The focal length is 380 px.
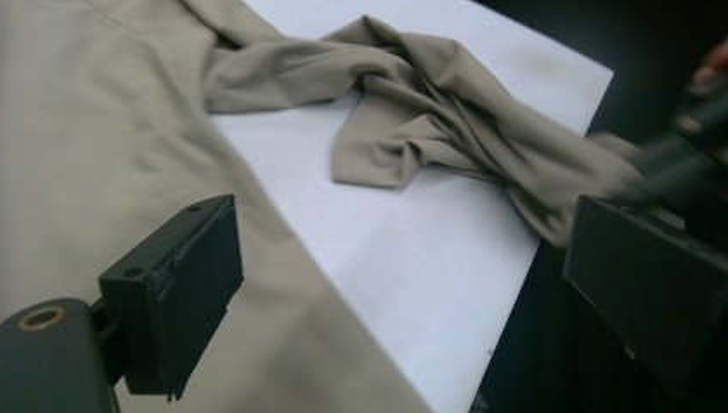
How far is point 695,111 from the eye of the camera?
17.7cm

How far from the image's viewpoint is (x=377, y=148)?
224mm

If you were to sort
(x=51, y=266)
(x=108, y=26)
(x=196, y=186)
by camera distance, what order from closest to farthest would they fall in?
(x=51, y=266), (x=196, y=186), (x=108, y=26)

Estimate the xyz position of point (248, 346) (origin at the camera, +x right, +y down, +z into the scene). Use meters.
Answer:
(-0.044, 0.053, 0.143)

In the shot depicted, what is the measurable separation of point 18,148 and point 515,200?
25.5 cm

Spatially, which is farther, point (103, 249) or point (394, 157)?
point (394, 157)

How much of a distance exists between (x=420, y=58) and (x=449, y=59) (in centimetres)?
2.0

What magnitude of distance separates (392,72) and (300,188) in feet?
0.361

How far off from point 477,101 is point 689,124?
103mm

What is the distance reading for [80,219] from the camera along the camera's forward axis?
15.7cm

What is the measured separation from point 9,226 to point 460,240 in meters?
0.201

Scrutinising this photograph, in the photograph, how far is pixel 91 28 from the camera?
241 mm

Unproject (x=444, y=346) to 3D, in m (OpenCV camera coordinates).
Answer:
(0.035, 0.061, 0.164)

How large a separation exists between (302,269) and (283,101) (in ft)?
0.385

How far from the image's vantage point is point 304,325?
0.505 feet

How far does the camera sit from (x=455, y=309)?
176 mm

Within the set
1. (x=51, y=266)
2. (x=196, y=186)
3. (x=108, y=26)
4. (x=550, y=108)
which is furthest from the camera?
(x=550, y=108)

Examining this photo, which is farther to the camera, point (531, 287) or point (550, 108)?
point (550, 108)

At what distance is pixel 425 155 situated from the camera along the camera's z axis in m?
0.228

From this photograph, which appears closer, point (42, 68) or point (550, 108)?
point (42, 68)

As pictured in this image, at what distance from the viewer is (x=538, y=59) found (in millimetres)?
376

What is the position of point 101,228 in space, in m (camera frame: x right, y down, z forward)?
(-0.109, 0.009, 0.156)

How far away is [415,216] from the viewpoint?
20.7 cm
